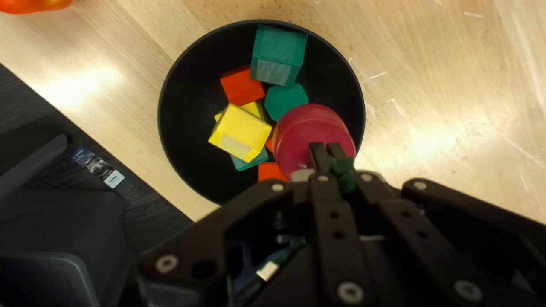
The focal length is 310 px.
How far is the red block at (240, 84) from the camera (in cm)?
26.6
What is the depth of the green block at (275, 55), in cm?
23.1
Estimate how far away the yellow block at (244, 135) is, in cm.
26.8
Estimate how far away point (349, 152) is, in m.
0.19
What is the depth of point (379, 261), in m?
0.09
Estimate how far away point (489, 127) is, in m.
0.34
